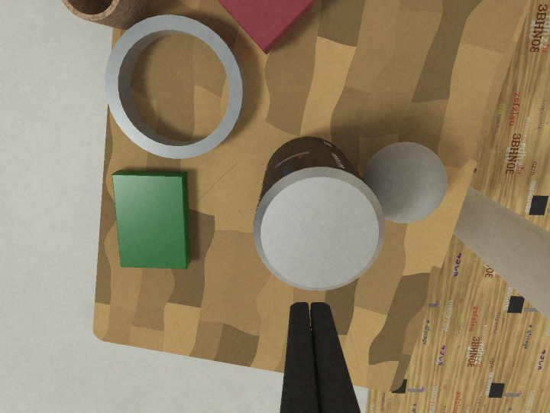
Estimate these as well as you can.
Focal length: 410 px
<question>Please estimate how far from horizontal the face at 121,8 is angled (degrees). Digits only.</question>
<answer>90</answer>
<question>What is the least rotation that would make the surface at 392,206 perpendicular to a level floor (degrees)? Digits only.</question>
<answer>53</answer>
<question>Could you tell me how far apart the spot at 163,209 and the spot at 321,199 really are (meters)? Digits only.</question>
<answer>0.158</answer>
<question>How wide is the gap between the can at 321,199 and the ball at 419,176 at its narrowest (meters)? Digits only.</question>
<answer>0.005</answer>
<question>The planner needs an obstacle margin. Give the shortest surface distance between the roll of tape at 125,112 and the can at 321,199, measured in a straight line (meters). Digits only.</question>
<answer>0.035</answer>
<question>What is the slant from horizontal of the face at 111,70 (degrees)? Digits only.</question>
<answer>0</answer>
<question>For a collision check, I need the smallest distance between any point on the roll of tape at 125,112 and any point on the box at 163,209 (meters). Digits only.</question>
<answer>0.014</answer>
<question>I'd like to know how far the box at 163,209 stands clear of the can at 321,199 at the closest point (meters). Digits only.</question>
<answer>0.060</answer>
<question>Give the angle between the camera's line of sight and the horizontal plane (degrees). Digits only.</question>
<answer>73</answer>
